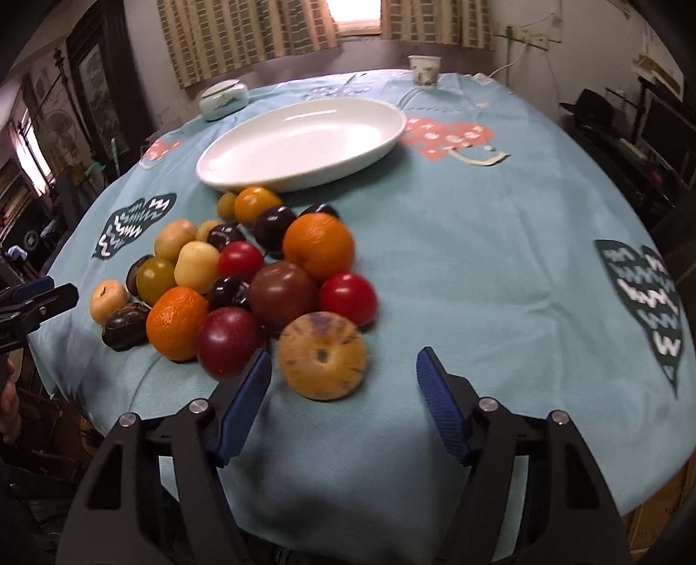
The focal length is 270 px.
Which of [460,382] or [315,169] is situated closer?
[460,382]

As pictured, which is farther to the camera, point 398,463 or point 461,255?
point 461,255

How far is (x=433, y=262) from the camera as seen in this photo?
169 millimetres

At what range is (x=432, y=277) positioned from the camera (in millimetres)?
162

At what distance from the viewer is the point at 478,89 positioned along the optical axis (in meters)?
0.429

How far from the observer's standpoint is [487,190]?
21.1 centimetres

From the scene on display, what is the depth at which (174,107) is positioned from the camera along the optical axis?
111.3cm

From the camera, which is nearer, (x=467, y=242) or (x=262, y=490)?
(x=262, y=490)

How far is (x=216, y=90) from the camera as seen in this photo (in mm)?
473

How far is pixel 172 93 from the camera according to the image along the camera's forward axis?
3.390 feet

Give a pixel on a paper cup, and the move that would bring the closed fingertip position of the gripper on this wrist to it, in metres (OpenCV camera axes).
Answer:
[424, 70], offset (0.171, -0.495, 0.289)

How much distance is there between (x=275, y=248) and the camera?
18.2cm

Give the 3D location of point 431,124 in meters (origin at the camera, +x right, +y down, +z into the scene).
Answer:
(0.121, -0.222, 0.311)

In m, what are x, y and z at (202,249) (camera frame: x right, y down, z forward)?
(-0.098, -0.024, 0.164)

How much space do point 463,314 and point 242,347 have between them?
119 millimetres

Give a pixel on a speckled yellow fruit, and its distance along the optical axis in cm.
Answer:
(322,354), 10.8 cm

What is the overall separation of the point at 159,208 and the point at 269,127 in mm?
198

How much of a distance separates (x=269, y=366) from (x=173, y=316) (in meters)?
0.067

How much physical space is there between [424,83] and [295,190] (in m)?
0.473

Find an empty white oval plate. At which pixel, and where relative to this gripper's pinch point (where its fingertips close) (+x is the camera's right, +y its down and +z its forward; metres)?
(305, 144), offset (-0.051, -0.213, 0.173)

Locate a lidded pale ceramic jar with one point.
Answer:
(224, 100)
